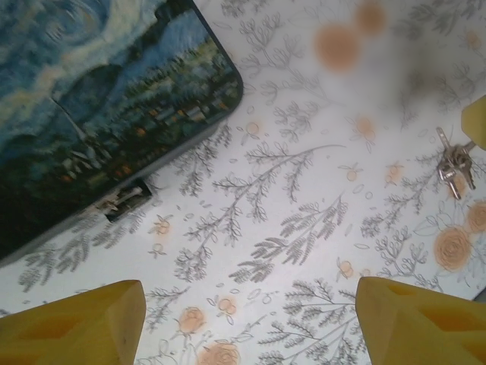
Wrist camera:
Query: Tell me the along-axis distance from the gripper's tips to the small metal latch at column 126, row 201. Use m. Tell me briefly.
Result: Looks like 0.080 metres.
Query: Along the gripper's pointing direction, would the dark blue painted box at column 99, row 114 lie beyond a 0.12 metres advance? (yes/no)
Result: No
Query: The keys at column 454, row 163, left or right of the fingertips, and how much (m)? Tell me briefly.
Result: Should be 0.184 metres to the right.
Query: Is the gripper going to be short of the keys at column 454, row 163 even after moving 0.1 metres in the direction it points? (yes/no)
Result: Yes
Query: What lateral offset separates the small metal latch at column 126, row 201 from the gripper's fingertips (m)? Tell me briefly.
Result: About 0.072 metres to the left.
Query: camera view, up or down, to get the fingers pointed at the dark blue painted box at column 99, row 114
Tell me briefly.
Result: Up, in the camera frame.
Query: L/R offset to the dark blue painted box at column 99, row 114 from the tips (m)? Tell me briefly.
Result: 0.064 metres to the left, roughly.
